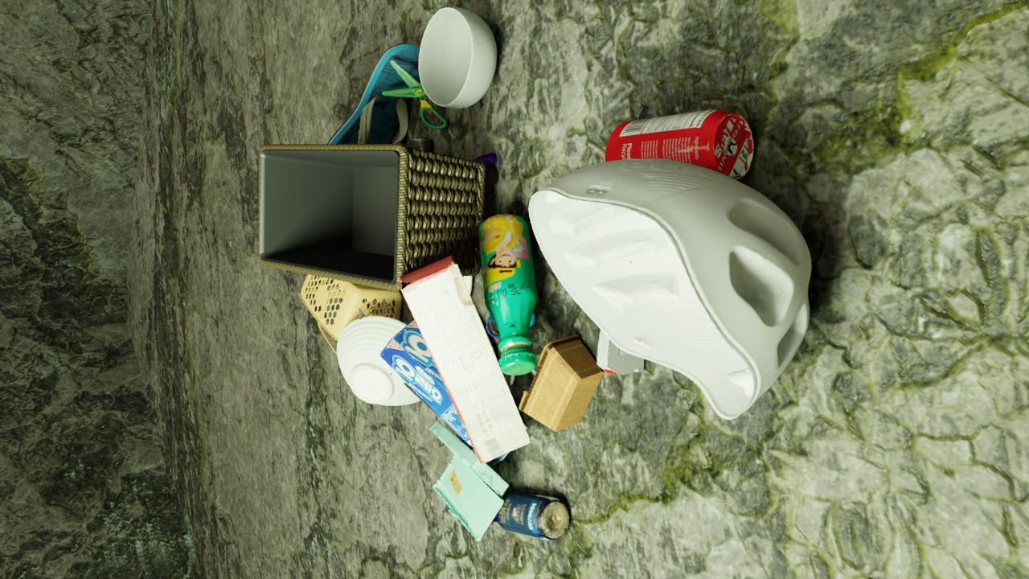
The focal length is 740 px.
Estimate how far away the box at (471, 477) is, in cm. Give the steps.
Edge pixels: (430, 428), (503, 502)
True size across the view ≈ 15.1 cm
Size in pixels = √((503 - 430)² + (502 - 428)²) = 104 px
Depth = focal length · true size / size in pixels = 740 · 15.1 / 104 = 107.4 cm
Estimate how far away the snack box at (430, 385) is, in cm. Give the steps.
Edge pixels: (410, 323), (472, 447)
True size across the view ≈ 19.4 cm
Size in pixels = √((472 - 410)² + (447 - 323)²) = 139 px
Depth = focal length · true size / size in pixels = 740 · 19.4 / 139 = 103.3 cm
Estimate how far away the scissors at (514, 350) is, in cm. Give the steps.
Edge pixels: (488, 315), (512, 378)
True size across the view ≈ 9.5 cm
Size in pixels = √((512 - 488)² + (378 - 315)²) = 67 px
Depth = focal length · true size / size in pixels = 740 · 9.5 / 67 = 104.9 cm
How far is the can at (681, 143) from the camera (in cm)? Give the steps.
Edge pixels: (611, 132), (753, 153)
True size across the view ≈ 14.6 cm
Size in pixels = √((753 - 611)² + (153 - 132)²) = 144 px
Depth = focal length · true size / size in pixels = 740 · 14.6 / 144 = 75.0 cm
